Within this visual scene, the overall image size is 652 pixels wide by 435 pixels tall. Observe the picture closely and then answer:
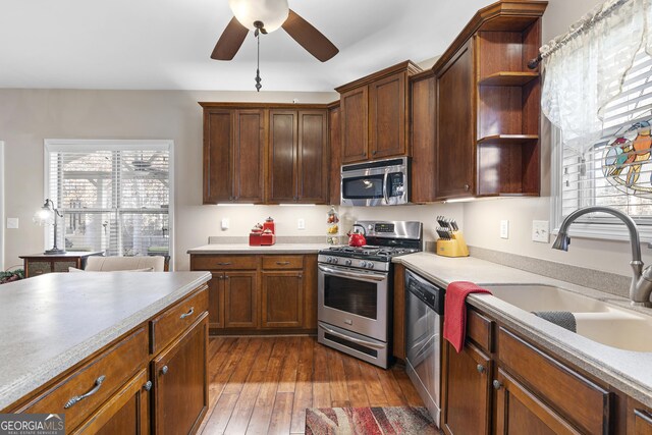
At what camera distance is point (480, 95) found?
190cm

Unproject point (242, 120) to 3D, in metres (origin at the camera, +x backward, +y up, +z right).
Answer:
(-3.39, 1.04, -0.90)

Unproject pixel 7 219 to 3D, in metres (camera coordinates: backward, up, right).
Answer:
(-3.69, -0.02, -3.73)

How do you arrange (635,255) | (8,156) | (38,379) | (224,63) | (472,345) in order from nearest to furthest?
(38,379), (635,255), (472,345), (224,63), (8,156)

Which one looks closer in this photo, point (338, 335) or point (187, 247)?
point (338, 335)

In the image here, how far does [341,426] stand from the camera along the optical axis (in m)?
1.82

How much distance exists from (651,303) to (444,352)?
872 mm

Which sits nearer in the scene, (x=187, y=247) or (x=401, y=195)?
(x=401, y=195)

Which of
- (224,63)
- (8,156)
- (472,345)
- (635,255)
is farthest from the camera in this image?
(8,156)

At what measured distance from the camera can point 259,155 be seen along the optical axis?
3.40 metres

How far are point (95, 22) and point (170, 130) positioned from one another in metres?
1.34

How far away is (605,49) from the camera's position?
50.2 inches

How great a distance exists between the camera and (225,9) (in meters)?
2.29

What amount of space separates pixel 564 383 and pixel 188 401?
1.51 m

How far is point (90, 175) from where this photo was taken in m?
3.77

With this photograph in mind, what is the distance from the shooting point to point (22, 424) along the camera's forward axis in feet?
2.08

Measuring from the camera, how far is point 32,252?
3709 mm

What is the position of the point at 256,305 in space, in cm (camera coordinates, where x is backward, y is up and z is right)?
(-312, -87, -69)

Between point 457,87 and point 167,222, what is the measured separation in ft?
11.1

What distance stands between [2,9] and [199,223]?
231cm

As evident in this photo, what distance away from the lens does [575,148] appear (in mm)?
1429

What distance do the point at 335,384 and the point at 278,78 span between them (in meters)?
2.98

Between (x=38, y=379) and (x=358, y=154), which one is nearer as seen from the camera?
(x=38, y=379)
